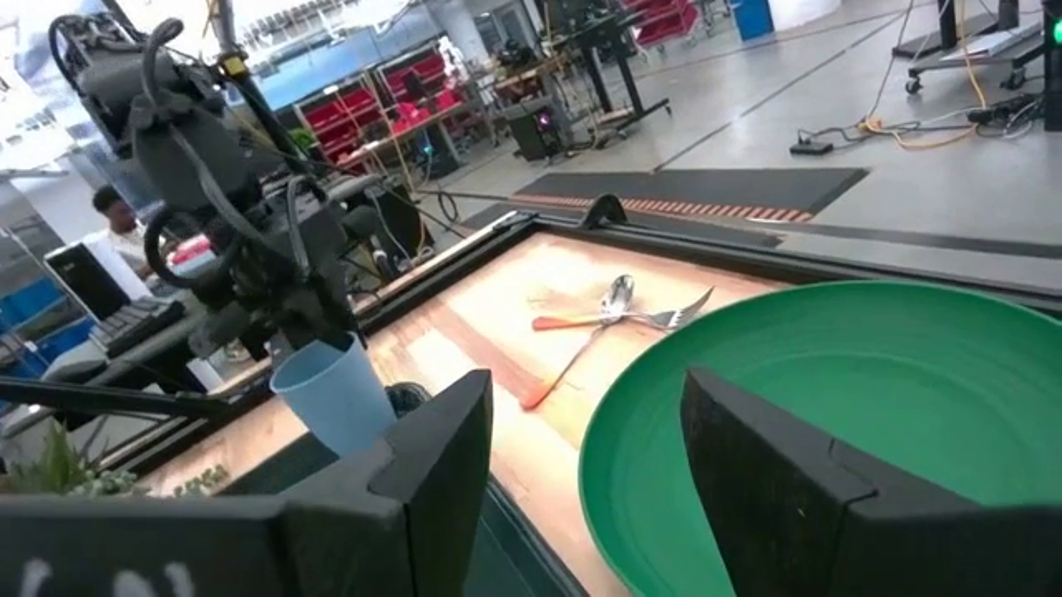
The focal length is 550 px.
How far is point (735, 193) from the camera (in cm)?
274.6
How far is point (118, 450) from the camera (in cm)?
67.7
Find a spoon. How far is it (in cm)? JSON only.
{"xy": [618, 297], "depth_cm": 52.9}
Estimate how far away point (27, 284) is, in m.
3.728
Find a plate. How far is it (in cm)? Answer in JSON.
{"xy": [913, 365], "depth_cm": 31.3}
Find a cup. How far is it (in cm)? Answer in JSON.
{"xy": [326, 382], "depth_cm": 43.3}
